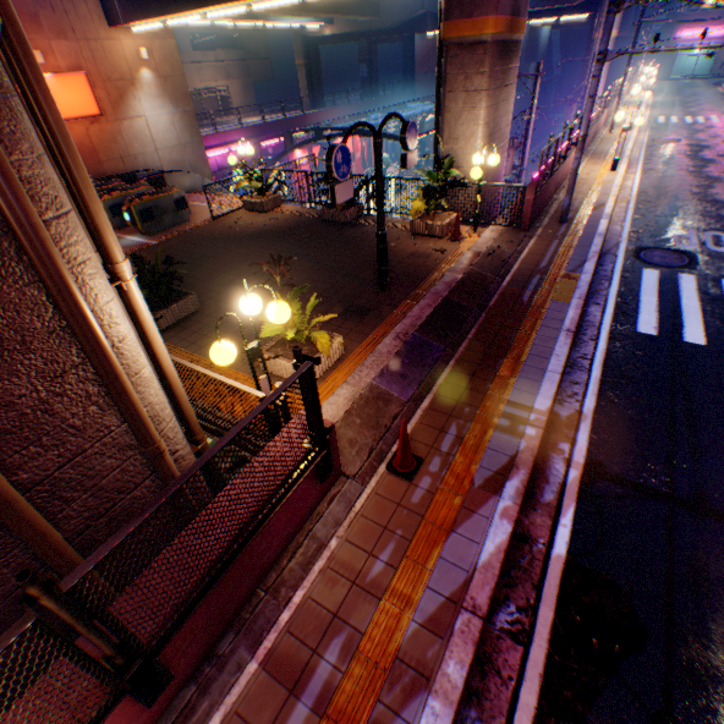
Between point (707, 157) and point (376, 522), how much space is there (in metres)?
23.9

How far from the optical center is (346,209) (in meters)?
12.6

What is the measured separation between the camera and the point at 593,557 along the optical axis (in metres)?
4.43

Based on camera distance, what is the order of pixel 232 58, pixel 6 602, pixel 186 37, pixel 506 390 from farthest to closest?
pixel 232 58, pixel 186 37, pixel 506 390, pixel 6 602

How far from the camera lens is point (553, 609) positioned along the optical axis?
13.3 ft

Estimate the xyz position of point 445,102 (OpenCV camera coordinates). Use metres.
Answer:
(2.39, -7.44, 10.96)

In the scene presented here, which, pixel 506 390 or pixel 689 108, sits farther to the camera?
pixel 689 108

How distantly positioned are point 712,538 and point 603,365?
3.17m

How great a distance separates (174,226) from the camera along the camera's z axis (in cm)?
1366

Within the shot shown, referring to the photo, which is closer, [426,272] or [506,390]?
[506,390]

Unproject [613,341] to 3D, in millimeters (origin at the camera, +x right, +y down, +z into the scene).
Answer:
(4811, -399, 7484)

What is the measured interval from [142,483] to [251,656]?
2.08 m

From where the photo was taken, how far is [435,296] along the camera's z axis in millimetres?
8414

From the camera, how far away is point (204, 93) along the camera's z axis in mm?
48661

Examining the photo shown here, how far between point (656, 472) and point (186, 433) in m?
6.36

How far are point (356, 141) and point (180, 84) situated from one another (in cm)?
2425

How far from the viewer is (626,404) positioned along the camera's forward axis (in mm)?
6202

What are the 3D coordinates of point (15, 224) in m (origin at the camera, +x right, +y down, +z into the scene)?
(-2.30, -0.92, 2.57)

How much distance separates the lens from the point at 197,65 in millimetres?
44765

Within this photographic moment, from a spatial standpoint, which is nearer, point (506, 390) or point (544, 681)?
point (544, 681)

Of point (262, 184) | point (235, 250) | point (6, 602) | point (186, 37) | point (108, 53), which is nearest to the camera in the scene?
point (6, 602)

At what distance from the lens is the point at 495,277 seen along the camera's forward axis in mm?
9334

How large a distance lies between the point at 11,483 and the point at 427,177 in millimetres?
10969
